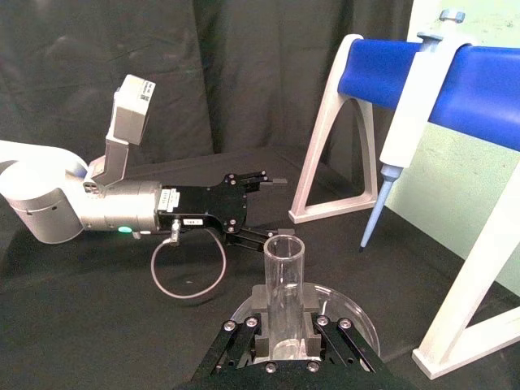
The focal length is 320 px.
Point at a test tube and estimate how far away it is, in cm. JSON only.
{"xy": [284, 249], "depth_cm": 14.3}
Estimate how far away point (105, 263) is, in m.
0.445
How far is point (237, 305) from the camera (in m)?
0.378
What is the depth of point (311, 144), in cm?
48.1
